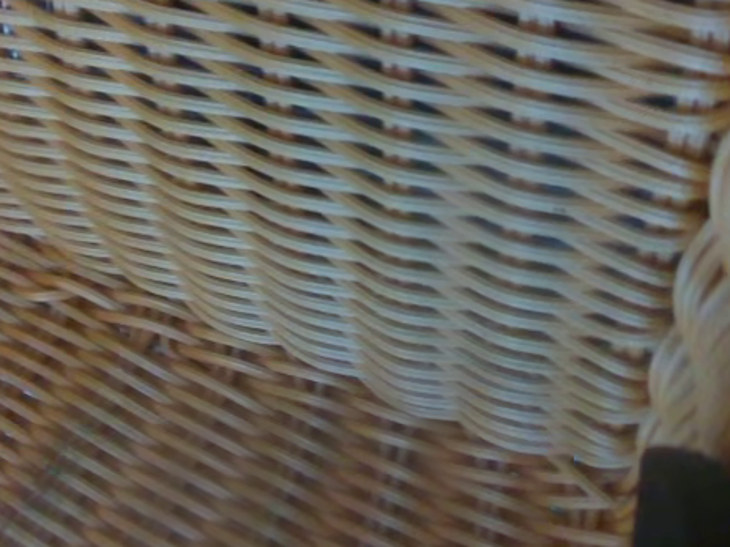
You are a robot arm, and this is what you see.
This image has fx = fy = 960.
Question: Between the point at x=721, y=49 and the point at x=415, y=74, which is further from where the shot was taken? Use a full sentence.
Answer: Between the point at x=415, y=74 and the point at x=721, y=49, the more distant from the lens is the point at x=415, y=74.

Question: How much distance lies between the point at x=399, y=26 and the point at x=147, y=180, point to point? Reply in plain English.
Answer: Straight-line distance, the point at x=399, y=26 to the point at x=147, y=180: 8.5 cm.

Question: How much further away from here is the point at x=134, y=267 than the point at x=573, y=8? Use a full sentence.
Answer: Depth-wise, the point at x=134, y=267 exceeds the point at x=573, y=8 by 9.6 cm.

